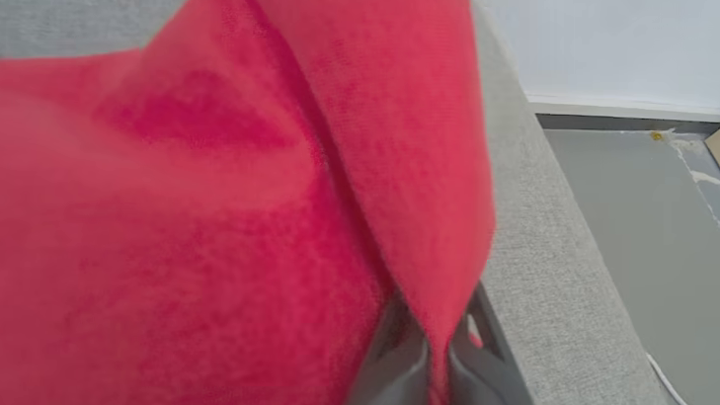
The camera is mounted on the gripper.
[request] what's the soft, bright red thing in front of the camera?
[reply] a piece of cloth
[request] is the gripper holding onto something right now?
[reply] yes, it's pinching some fabric
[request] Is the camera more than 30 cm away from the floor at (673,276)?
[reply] yes
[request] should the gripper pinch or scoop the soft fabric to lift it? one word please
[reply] pinch
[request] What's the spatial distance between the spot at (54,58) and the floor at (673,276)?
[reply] Straight-line distance, the spot at (54,58) to the floor at (673,276): 71 cm.
